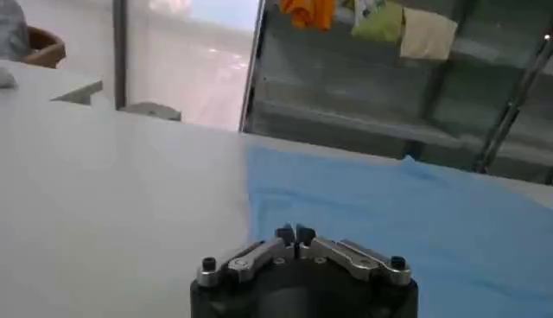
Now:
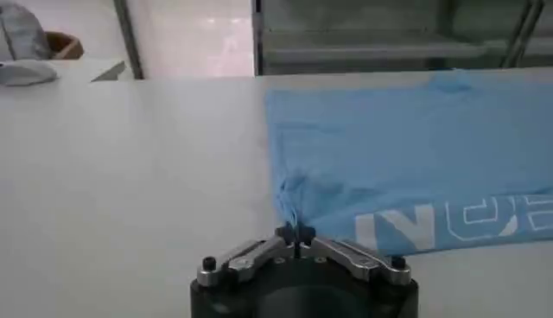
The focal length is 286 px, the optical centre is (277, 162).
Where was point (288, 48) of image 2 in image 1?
[280, 102]
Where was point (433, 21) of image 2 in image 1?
[417, 104]
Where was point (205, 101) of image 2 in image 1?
[180, 155]
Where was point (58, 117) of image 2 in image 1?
out of view
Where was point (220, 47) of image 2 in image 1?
[212, 82]
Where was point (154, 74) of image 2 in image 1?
[137, 93]
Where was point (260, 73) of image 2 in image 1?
[247, 120]
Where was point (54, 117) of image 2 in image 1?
out of view
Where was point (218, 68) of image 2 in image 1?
[205, 102]
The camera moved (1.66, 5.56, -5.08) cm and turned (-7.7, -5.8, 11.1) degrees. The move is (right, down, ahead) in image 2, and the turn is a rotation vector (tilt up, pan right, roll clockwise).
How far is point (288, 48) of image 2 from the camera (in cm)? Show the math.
In image 1: (280, 102)
Lens distortion: small
With the camera's turn undone = (280, 102) rotated by (7.7, 5.8, -11.1) degrees = (294, 58)
Disparity in y = 58 − 48 = 10 px
Pixels from centre = 58 − 162 = -104 px
Depth = (focal length × move down − pixels from centre × move ahead) / disparity = (286 × 5.56 − (-104) × (-5.08)) / 10 = (1590.16 − 528.32) / 10 = 1061.84 / 10 = 106.2 cm
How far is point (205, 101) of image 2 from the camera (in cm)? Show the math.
In image 1: (180, 155)
Lens distortion: small
With the camera's turn undone = (180, 155) rotated by (7.7, 5.8, -11.1) degrees = (207, 133)
Disparity in y = 133 − 101 = 32 px
Pixels from centre = 133 − 162 = -29 px
Depth = (focal length × move down − pixels from centre × move ahead) / disparity = (286 × 5.56 − (-29) × (-5.08)) / 32 = (1590.16 − 147.32) / 32 = 1442.84 / 32 = 45.1 cm
